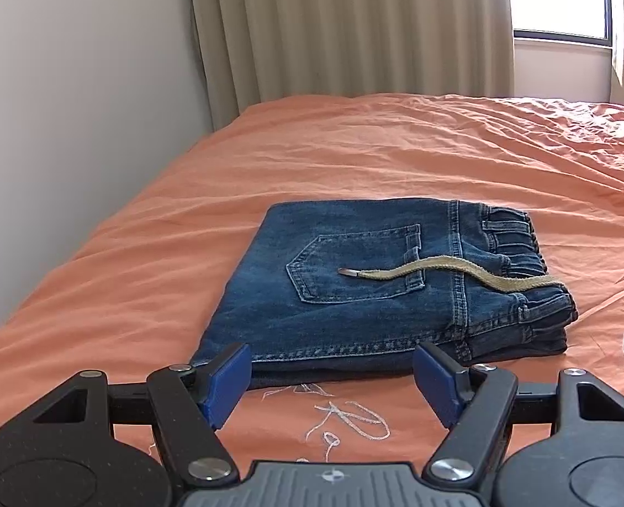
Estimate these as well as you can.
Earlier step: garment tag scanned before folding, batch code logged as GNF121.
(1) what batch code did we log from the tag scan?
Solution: GNF121
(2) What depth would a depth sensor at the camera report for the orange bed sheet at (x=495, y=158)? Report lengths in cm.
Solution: 64.5
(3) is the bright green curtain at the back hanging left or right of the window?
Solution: Left, but it's beige, not green.
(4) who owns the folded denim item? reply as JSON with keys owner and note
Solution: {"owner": null, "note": "can't tell from the photo"}
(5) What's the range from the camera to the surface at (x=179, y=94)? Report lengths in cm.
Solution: 168.6
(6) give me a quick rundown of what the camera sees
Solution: A folded pair of blue denim bottoms with a tan drawstring lies on an orange bed sheet. Two dark gripper jaws with blue pads are open in the foreground. Behind the bed there's a beige curtain, pale walls and part of a window.
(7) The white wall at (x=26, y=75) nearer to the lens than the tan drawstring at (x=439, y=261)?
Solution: no
